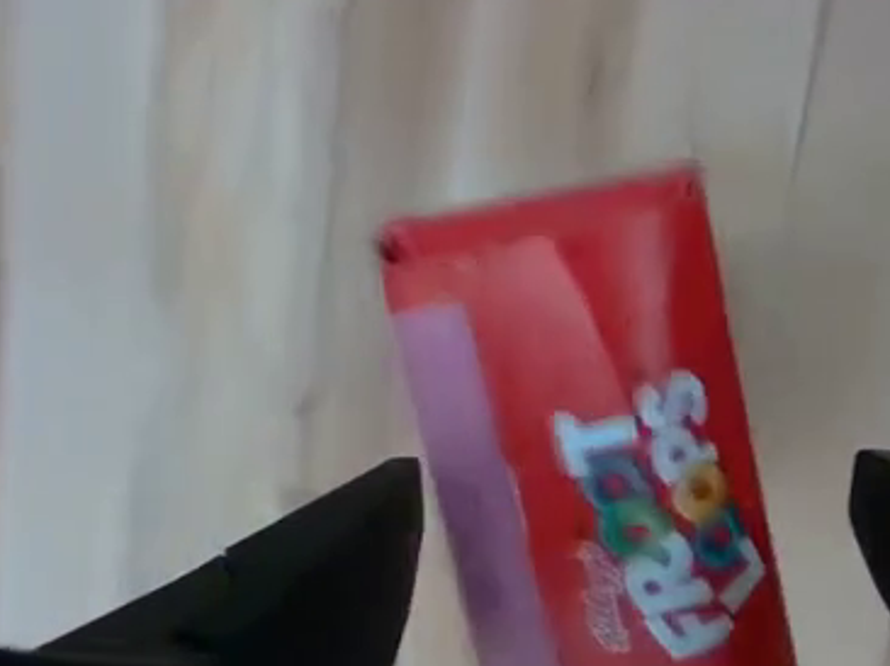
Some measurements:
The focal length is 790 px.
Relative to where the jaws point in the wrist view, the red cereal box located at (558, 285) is one inch up.
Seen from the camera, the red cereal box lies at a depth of four inches.
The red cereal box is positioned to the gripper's left.
